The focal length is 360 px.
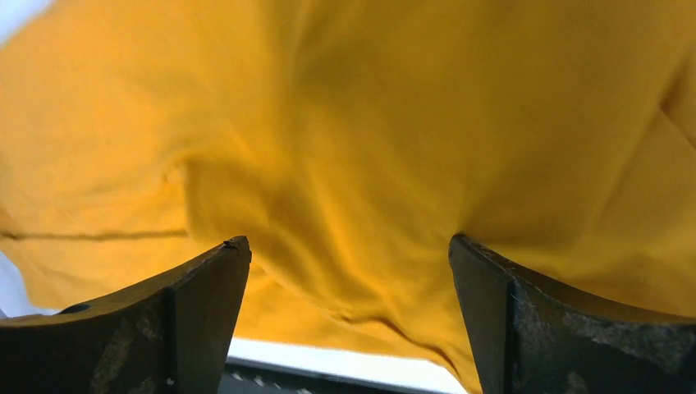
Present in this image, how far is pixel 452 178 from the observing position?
0.138 meters

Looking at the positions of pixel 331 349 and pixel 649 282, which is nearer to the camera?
pixel 649 282

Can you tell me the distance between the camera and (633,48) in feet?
0.322

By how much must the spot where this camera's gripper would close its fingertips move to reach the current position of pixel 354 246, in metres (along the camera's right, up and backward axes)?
(0.002, -0.004, -0.027)

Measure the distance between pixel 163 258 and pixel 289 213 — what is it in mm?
131

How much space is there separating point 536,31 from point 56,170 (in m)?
0.319

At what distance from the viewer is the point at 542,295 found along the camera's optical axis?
8.3cm

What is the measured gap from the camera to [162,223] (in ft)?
0.773

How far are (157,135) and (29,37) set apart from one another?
0.097 m

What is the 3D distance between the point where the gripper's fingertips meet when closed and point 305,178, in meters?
0.041

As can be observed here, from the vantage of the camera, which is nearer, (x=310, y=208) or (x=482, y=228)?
(x=482, y=228)

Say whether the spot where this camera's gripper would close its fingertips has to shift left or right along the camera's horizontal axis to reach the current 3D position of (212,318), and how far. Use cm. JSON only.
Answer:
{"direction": "left", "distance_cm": 4.3}

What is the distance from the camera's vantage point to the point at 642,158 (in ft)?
0.356

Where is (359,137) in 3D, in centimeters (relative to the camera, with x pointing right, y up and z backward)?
(0.3, 2.6, -14.7)

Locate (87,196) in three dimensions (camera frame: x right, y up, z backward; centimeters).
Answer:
(-19.6, 0.3, -26.1)

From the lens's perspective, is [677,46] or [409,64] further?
[409,64]

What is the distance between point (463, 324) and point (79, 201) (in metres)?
0.288

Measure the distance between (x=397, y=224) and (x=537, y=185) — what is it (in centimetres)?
5.8

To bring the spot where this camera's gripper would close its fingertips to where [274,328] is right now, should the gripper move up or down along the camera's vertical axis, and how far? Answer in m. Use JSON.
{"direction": "down", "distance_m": 0.066}

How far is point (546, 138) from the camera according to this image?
118 millimetres

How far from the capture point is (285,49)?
5.55 inches

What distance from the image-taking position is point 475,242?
0.440 ft

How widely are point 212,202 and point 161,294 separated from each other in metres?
0.124

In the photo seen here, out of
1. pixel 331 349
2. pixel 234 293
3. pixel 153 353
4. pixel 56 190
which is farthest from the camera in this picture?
pixel 56 190

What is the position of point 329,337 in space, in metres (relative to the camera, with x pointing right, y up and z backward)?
(-0.013, -0.083, -0.214)

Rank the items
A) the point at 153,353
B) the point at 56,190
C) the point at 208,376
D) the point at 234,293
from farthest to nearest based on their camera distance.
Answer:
1. the point at 56,190
2. the point at 234,293
3. the point at 208,376
4. the point at 153,353

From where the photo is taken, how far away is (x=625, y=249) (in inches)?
4.78
